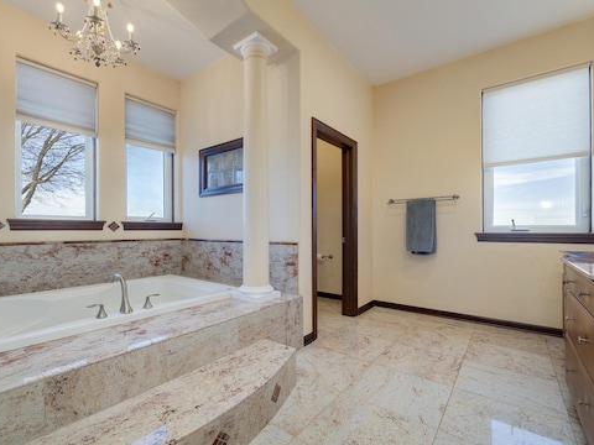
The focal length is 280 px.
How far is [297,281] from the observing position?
2345mm

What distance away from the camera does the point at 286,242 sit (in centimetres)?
238

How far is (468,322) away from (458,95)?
232 cm

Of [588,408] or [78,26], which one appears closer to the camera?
[588,408]

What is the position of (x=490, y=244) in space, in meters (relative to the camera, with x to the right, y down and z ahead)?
(1.84, 0.21, 3.06)

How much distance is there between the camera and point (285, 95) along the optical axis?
2.43 m

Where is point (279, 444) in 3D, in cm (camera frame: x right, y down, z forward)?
(-10, 102, 131)

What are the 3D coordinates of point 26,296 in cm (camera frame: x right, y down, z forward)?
(-205, 56, 189)

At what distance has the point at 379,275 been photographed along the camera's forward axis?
143 inches

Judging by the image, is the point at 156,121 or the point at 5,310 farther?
the point at 156,121

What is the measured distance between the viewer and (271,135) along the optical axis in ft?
8.14

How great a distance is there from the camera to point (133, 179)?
113 inches

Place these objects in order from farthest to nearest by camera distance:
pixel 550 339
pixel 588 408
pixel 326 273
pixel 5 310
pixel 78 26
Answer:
pixel 326 273
pixel 550 339
pixel 78 26
pixel 5 310
pixel 588 408

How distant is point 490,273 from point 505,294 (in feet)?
0.71

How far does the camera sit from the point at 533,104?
2.95 m

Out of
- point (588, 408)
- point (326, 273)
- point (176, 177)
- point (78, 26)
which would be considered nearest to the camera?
point (588, 408)

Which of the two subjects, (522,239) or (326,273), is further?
(326,273)

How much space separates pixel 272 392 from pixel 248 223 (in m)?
1.16

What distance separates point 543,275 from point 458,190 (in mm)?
1008

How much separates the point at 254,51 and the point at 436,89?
216 centimetres

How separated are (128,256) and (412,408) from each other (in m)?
2.65

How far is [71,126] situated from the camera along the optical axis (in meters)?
2.34

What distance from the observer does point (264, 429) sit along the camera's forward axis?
1.39 meters
